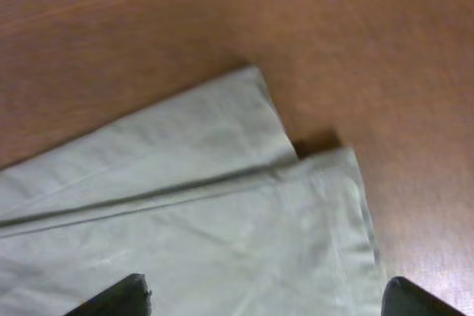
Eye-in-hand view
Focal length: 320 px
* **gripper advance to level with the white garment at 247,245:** 7.1 centimetres
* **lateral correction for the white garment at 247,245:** left
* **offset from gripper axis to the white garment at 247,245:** 1.0 centimetres left; 3.7 centimetres down
